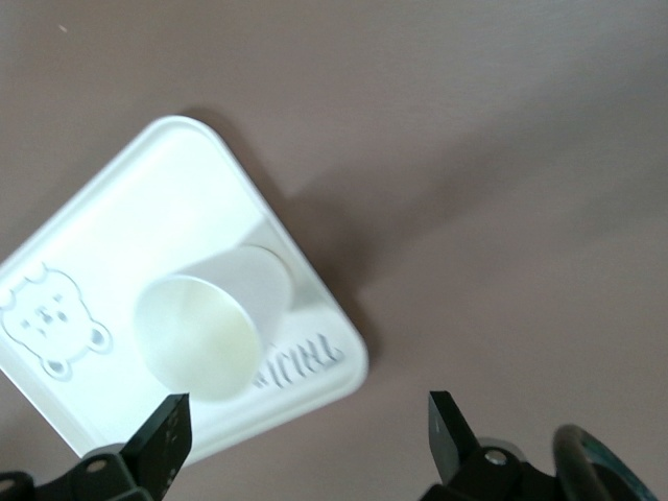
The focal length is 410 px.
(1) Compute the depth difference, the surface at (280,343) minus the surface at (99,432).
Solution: -7.9 cm
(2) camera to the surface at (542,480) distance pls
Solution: 10.1 cm
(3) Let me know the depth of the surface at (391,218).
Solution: 24.9 cm
